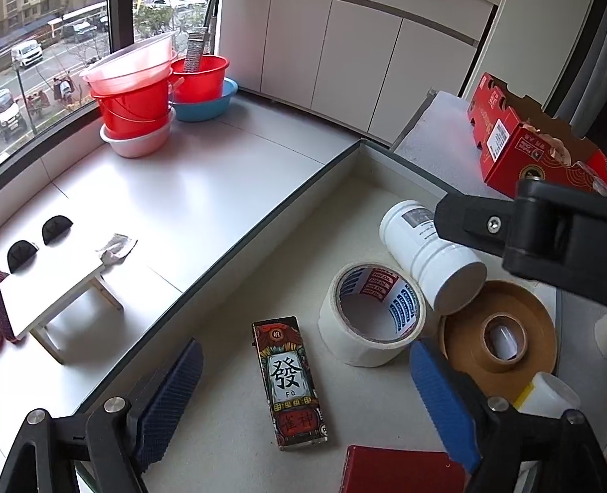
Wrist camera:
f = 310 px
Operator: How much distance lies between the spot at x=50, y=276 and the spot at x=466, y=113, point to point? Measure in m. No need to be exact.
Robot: 0.90
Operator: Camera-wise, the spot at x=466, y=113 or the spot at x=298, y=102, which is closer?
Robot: spot at x=466, y=113
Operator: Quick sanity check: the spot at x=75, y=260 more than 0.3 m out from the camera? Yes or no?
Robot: yes
